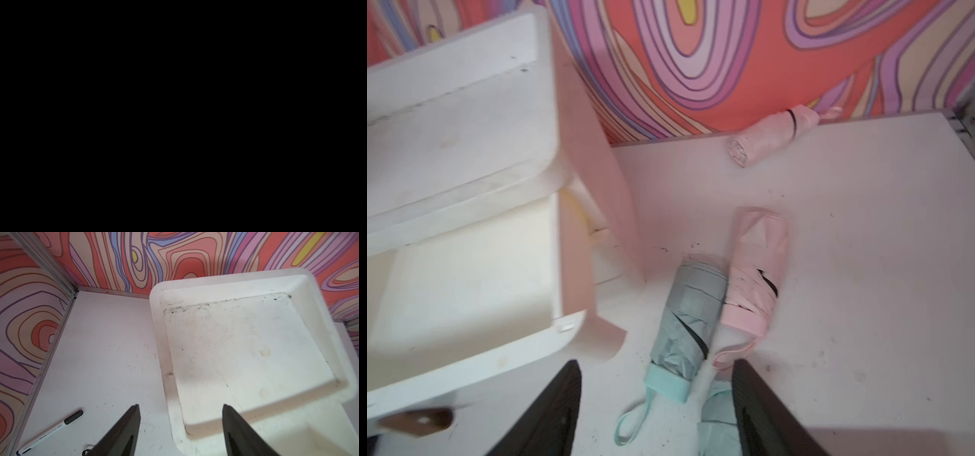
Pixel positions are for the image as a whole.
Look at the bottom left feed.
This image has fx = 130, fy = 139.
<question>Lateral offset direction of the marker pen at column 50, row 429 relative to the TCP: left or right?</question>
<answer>Pretty sure it's left.</answer>
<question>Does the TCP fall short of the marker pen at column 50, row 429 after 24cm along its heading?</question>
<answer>No</answer>
